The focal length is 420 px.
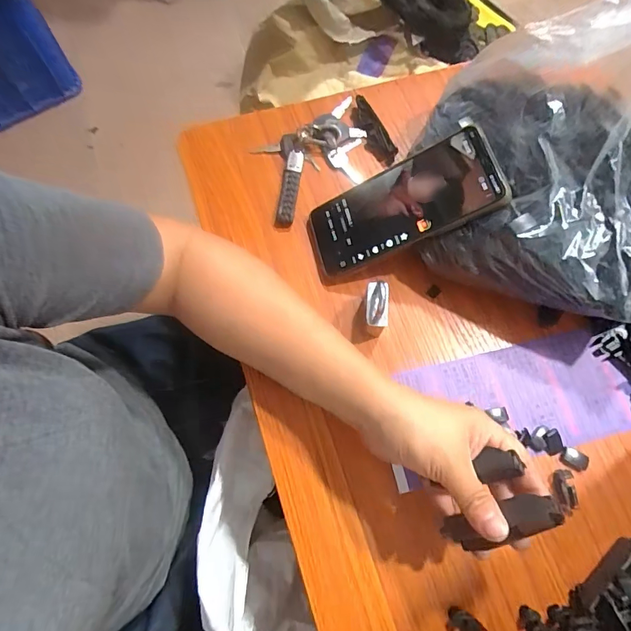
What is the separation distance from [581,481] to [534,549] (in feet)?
0.224

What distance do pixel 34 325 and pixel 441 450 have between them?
0.895 feet

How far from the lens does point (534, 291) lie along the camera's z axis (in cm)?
34.3

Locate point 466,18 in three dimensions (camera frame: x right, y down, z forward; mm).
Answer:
(298, -584, 818)

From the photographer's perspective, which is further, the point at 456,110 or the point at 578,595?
the point at 456,110

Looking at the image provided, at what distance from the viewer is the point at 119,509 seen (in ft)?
0.928

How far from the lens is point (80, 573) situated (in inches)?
9.75

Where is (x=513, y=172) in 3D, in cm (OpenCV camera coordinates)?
(16.3, -11.8, 34.2)

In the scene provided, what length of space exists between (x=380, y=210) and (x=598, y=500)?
302 millimetres

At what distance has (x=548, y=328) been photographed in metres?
0.389

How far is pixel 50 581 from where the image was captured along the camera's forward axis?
232 millimetres

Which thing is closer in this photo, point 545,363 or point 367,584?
point 367,584

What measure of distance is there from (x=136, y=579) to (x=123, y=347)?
0.245m

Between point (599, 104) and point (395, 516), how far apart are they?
41.6 centimetres

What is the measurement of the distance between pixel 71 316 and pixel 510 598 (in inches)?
14.82

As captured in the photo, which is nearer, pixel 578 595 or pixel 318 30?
pixel 578 595

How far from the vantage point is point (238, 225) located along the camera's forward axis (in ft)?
1.378

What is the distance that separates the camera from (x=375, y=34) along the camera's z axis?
80.1 cm

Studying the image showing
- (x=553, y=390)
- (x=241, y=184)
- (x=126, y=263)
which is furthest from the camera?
(x=241, y=184)

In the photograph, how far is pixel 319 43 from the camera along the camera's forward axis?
30.80 inches

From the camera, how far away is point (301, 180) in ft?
1.417

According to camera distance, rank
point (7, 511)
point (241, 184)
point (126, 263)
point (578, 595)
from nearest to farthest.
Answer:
point (7, 511) → point (126, 263) → point (578, 595) → point (241, 184)

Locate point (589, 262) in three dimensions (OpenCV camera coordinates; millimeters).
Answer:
(211, -41, 320)
